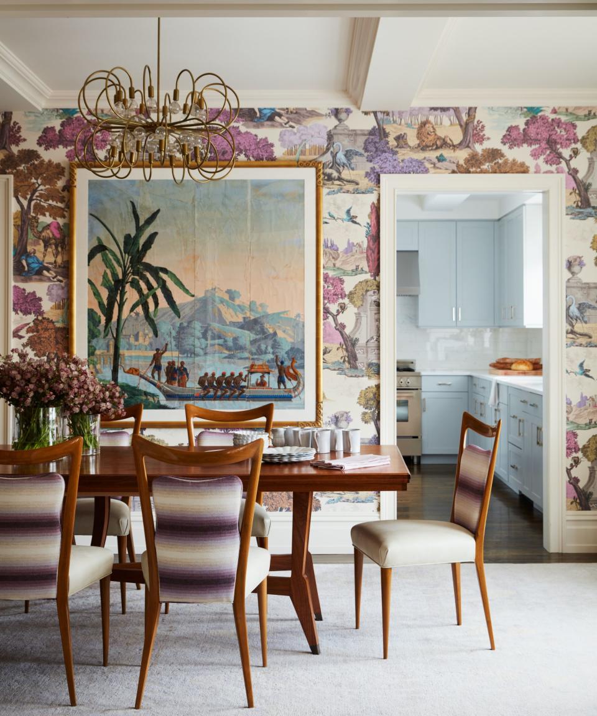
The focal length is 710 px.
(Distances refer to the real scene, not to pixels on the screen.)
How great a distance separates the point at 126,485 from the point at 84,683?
0.74 meters

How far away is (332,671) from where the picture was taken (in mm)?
2717

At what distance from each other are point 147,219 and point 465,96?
6.97 ft

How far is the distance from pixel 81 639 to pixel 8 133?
10.2 feet

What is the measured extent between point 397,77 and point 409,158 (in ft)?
2.28

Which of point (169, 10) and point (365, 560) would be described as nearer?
point (169, 10)

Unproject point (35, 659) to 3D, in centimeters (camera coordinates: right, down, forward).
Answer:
(-106, 121, 283)

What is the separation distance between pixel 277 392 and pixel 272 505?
2.37ft

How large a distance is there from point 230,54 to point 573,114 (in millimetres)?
2184

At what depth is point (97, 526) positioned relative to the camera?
3256 mm

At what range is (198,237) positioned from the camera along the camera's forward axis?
4453 millimetres

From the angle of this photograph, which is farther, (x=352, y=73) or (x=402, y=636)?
(x=352, y=73)

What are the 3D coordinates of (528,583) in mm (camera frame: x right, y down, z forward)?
(1236, 1210, 3787)

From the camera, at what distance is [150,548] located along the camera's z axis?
2.47 metres

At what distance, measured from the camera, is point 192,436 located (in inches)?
149

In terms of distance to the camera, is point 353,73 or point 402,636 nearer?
point 402,636

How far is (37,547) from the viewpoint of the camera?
96.5 inches

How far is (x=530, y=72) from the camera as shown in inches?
161

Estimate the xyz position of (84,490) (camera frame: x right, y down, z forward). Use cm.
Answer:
(-82, 50, 269)

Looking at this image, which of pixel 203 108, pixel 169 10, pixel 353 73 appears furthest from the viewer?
pixel 353 73

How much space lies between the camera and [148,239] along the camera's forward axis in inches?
175

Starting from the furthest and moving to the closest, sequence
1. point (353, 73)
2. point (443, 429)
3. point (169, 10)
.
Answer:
1. point (443, 429)
2. point (353, 73)
3. point (169, 10)

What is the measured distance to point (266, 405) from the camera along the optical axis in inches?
154
